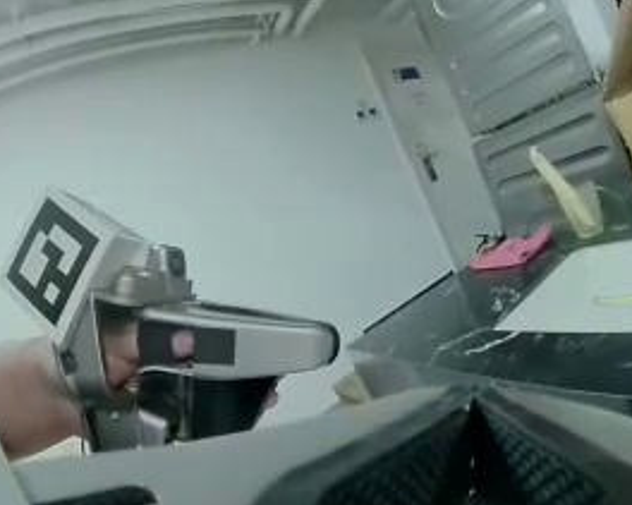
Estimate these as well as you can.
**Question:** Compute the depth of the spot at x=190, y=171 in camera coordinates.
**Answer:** I'd say 221.6 centimetres.

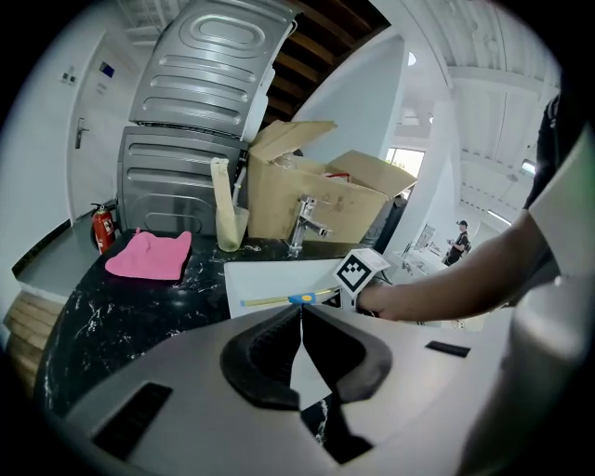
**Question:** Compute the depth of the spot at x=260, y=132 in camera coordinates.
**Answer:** I'd say 67.9 centimetres.

